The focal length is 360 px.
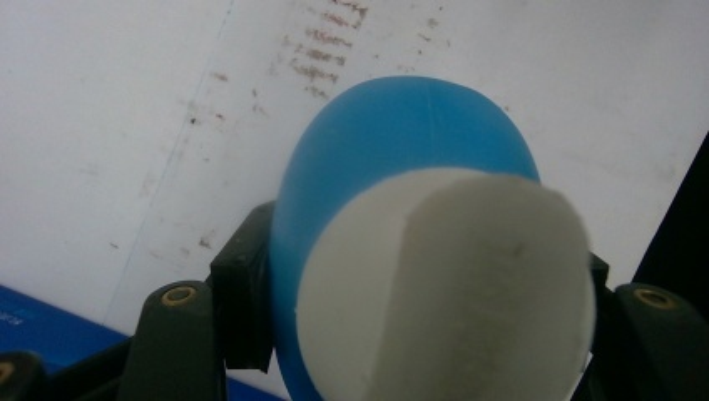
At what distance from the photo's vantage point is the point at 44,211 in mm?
229

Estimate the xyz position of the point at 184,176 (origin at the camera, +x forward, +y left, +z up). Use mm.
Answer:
(226, 106, 15)

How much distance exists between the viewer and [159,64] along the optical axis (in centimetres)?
22.2

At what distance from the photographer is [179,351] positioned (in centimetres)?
5.6

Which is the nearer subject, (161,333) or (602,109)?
(161,333)

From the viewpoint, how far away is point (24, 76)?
0.223 metres

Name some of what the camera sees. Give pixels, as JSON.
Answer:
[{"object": "white cap", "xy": [443, 284]}, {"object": "blue bottle", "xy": [393, 126]}]

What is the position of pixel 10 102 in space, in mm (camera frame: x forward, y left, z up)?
(224, 214, 61)

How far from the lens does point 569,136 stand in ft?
0.737

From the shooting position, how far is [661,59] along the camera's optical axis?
221 mm

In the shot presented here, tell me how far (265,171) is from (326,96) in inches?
2.37

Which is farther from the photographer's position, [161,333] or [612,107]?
[612,107]

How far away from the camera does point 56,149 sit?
0.740ft

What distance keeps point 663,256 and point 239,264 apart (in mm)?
273

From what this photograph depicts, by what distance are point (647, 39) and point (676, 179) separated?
8.9 cm

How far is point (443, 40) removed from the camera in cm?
22.0

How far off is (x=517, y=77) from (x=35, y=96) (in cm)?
29.8
